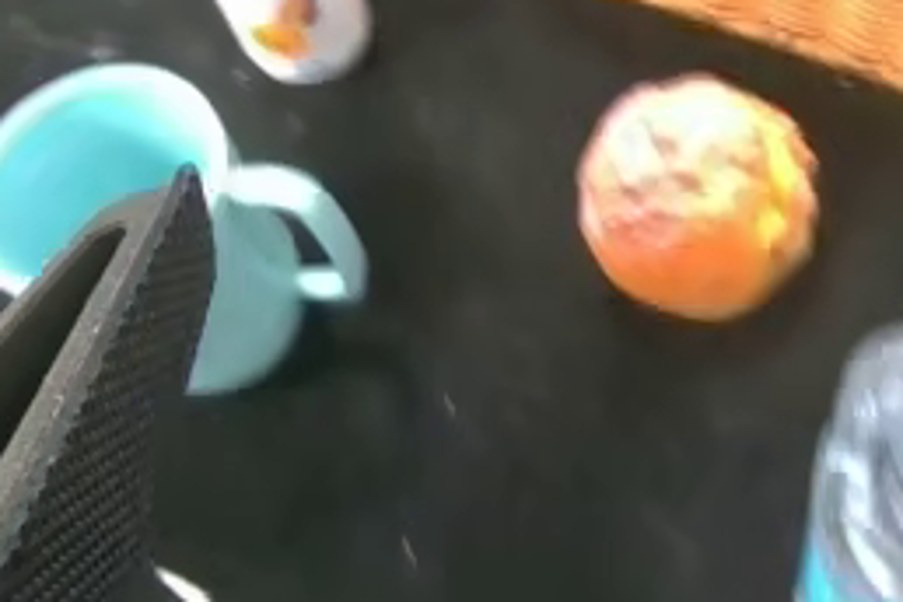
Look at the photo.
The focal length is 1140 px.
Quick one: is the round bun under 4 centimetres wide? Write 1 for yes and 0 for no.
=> 0
